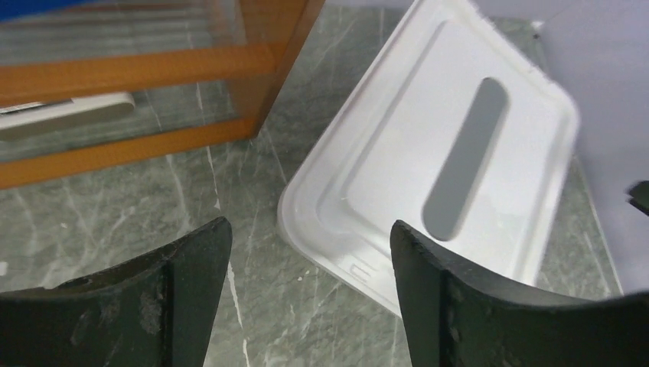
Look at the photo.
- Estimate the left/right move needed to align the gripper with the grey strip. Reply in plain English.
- 11.2 cm to the right to line up with the grey strip.
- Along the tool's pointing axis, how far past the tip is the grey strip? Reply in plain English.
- The grey strip is 8.9 cm ahead.
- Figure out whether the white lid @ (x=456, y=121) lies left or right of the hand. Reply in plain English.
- Right!
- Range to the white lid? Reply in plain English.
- 27.3 cm.
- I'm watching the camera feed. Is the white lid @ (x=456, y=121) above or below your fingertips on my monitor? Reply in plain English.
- The white lid @ (x=456, y=121) appears above the fingertips in the camera image.
